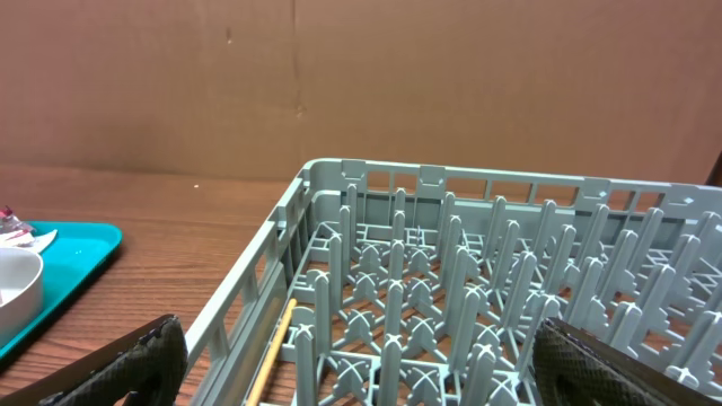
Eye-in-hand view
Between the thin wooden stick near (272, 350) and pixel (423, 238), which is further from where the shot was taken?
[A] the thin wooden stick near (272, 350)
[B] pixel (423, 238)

[B] pixel (423, 238)

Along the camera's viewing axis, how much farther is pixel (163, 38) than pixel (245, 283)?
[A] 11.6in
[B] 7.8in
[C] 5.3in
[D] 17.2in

[A] 11.6in

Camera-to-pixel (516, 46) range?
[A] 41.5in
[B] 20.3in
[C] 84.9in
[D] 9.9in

[B] 20.3in

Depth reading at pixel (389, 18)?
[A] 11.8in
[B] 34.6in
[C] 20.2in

[C] 20.2in

